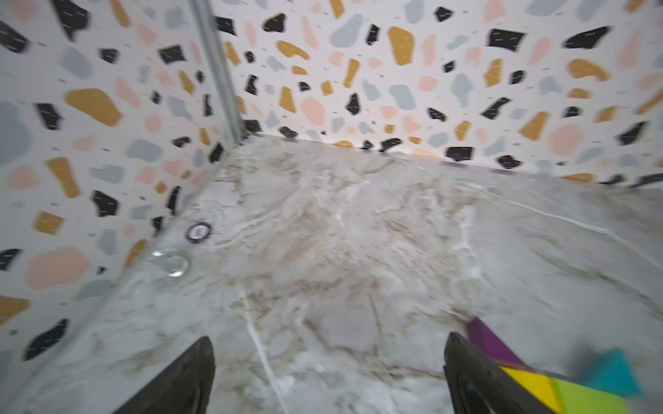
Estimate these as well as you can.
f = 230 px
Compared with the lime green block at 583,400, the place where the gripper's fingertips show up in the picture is higher.
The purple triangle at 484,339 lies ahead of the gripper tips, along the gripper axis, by 4.2 in.
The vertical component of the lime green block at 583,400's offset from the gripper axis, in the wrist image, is 6.8 in down.
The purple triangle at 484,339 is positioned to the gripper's right.
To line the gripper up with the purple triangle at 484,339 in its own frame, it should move 6.7 in to the right and 5.5 in down.
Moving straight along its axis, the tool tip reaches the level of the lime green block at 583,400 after 2.6 in.
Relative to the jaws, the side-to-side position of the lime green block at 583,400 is 10.1 in to the right.
